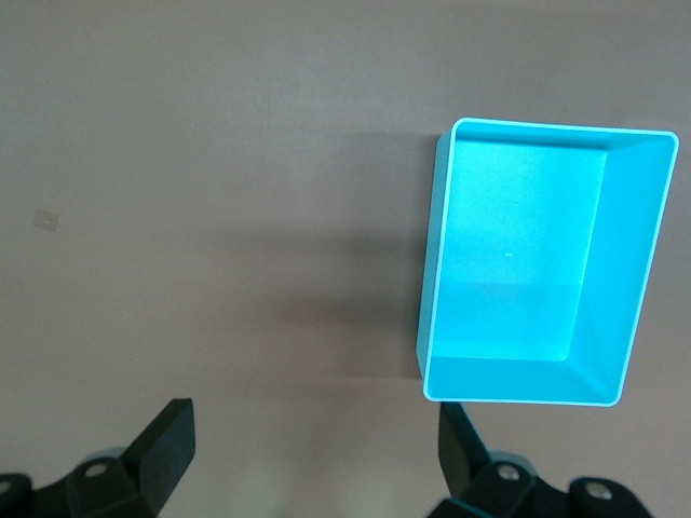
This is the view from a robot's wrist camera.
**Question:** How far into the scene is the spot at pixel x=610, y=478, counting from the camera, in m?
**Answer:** 0.622 meters

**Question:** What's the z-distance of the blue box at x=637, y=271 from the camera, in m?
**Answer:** 0.446 meters

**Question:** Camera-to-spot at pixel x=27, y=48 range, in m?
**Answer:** 0.482 meters

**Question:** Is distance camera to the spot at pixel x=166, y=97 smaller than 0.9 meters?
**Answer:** yes

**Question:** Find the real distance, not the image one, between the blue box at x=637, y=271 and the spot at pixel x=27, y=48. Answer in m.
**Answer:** 0.733 meters

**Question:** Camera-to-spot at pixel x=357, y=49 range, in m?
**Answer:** 0.490 meters

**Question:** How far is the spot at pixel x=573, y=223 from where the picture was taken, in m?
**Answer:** 0.529 meters

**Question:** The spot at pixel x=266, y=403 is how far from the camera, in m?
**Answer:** 0.592 meters

